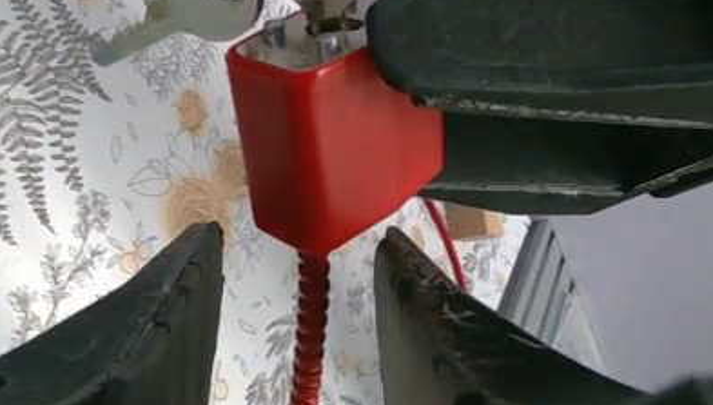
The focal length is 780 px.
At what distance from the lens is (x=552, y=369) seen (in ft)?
0.274

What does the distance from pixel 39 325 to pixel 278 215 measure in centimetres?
20.6

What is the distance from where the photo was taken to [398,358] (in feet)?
0.378

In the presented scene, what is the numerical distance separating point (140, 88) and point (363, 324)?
0.203 metres

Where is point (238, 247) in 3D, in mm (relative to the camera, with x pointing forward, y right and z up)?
(391, -60, -22)

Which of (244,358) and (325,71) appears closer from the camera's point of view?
(325,71)

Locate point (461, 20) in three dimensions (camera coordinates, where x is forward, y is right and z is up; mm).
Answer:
(110, 15, 26)

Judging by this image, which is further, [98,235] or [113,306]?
[98,235]

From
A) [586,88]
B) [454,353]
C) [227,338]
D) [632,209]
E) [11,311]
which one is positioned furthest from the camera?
[632,209]

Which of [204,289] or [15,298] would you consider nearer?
[204,289]

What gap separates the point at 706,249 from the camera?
736 mm

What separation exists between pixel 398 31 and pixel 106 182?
9.77 inches

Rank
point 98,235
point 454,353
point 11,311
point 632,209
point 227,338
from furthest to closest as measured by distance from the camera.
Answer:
point 632,209 → point 227,338 → point 98,235 → point 11,311 → point 454,353

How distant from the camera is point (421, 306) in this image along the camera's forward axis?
0.340 ft

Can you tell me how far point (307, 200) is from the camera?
11.3cm

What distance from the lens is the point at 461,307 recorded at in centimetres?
10.3

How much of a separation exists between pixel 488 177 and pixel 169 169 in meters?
0.234

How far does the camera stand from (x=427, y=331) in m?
0.095

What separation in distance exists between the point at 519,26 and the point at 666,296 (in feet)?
2.383

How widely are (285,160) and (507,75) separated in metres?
0.033

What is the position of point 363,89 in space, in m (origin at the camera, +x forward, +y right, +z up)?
(0.111, 0.001, 0.016)

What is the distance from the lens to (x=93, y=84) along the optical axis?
0.329m

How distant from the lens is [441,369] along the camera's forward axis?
8.3cm
